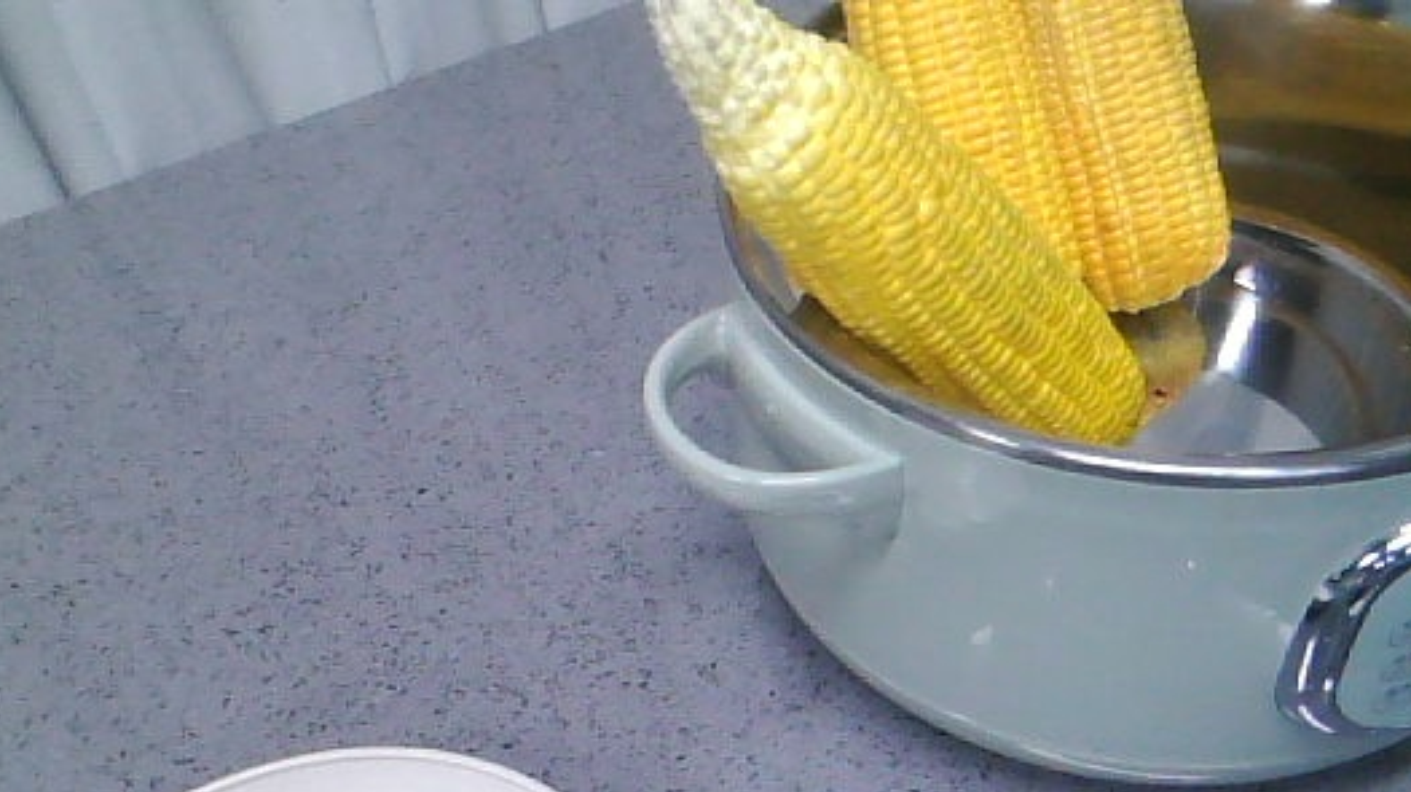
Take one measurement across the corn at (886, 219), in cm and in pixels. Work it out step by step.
True size ≈ 4.5 cm
Endpoints: (812, 294), (958, 148)
Size in pixels = √((958 - 812)² + (294 - 148)²) = 206 px
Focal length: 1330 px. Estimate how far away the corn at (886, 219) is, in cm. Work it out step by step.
Depth = focal length · true size / size in pixels = 1330 · 4.5 / 206 = 29.1 cm
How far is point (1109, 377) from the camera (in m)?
0.344
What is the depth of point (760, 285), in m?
0.316
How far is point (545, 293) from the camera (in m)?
0.543
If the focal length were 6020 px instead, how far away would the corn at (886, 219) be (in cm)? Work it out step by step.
Depth = focal length · true size / size in pixels = 6020 · 4.5 / 206 = 131.5 cm
